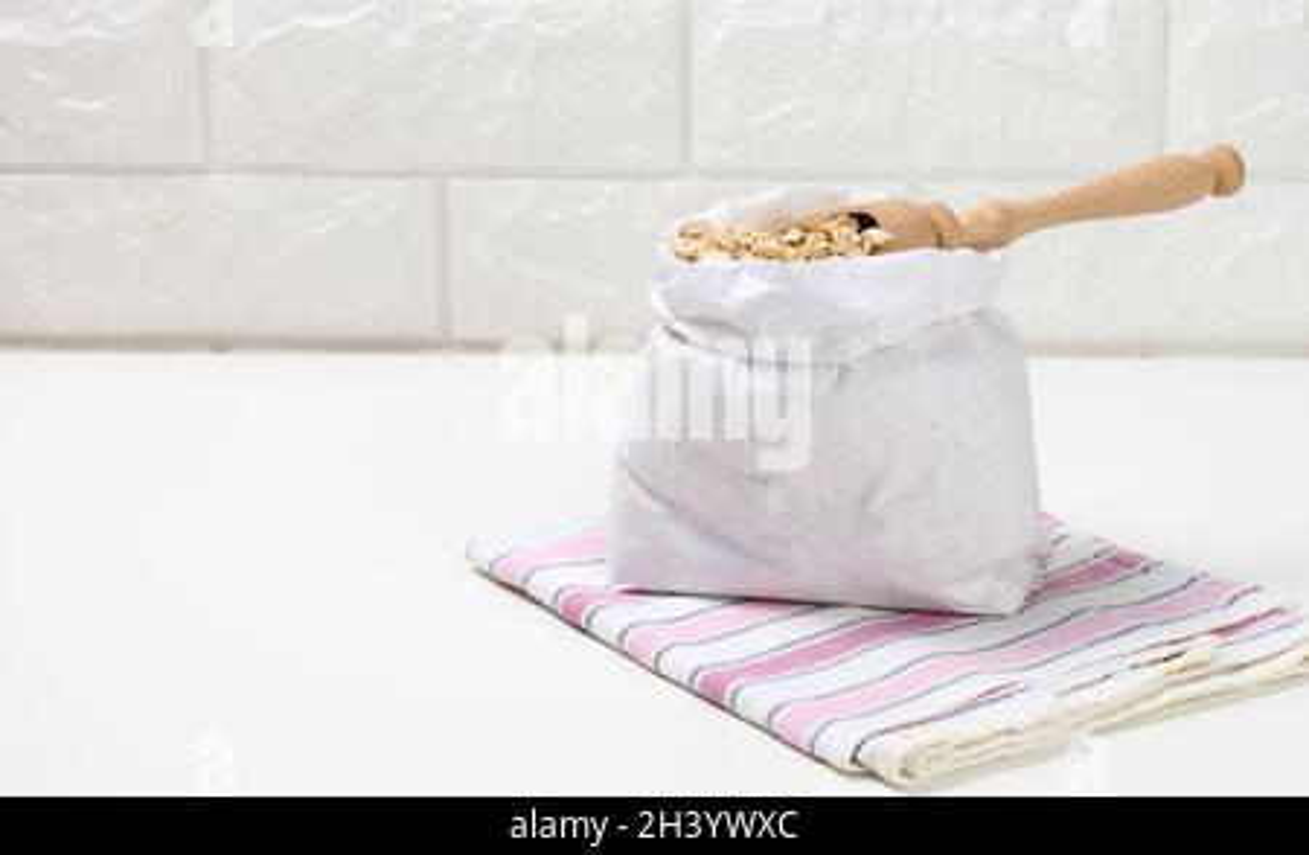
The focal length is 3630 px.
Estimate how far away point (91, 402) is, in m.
1.70
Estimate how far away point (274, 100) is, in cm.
179.1
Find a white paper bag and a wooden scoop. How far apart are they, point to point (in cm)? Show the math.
White paper bag: pixel (830, 431), depth ≈ 127.4 cm
Wooden scoop: pixel (1054, 210), depth ≈ 132.4 cm
Offset in the image plane ≈ 11.6 cm
Depth offset = 132.4 − 127.4 = 5.0 cm
Total distance = √(offset in the image plane² + depth offset²) = √(11.6² + 5.0²) = 12.6 cm
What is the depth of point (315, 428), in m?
1.64
